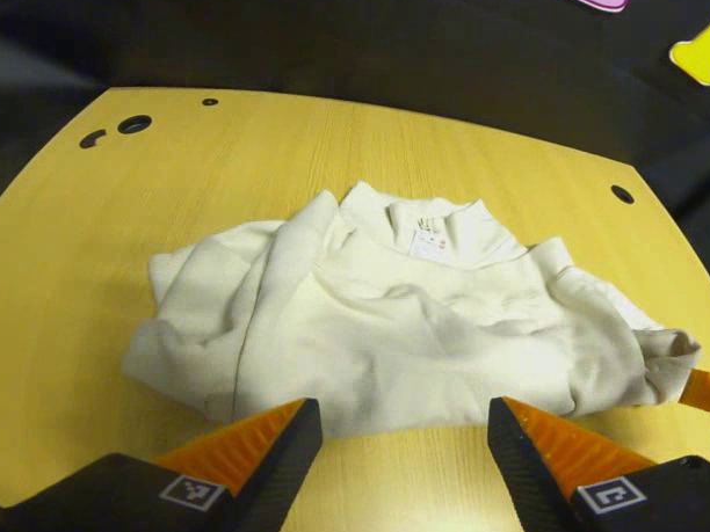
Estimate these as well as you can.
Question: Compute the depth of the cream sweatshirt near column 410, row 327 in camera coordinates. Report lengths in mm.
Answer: 317

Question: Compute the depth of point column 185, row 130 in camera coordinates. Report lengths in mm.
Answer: 467

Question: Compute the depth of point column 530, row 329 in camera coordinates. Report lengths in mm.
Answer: 324

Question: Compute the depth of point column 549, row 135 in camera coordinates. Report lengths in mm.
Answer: 572

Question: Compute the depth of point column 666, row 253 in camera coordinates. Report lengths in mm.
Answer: 454

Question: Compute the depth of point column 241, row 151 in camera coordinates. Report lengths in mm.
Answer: 452

